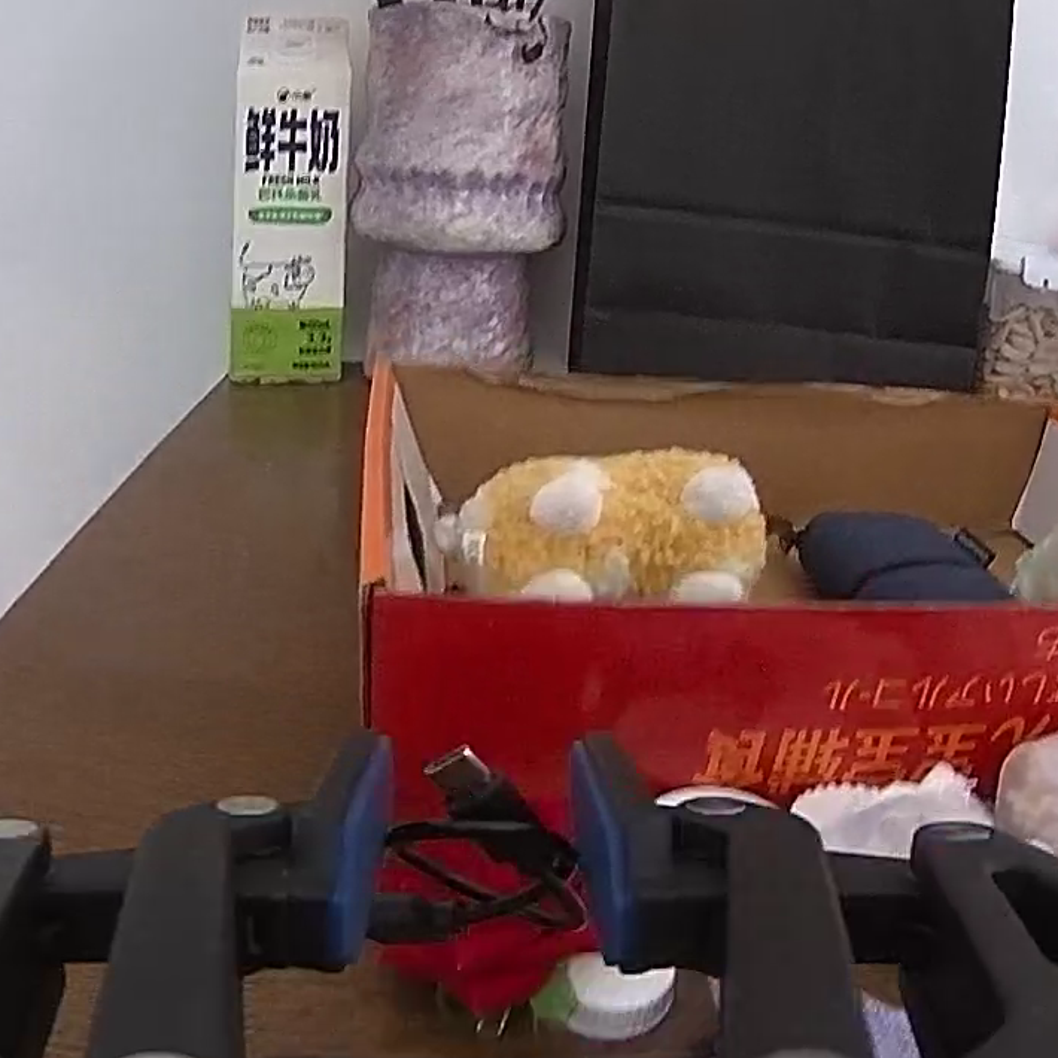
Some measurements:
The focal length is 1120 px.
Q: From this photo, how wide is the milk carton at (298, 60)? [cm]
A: 7.0
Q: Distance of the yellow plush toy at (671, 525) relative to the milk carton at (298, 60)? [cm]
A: 43.7
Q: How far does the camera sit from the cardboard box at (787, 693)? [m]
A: 0.275
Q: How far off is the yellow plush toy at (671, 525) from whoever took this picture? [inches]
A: 13.8
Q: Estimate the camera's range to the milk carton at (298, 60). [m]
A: 0.645
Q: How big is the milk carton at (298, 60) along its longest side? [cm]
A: 23.3
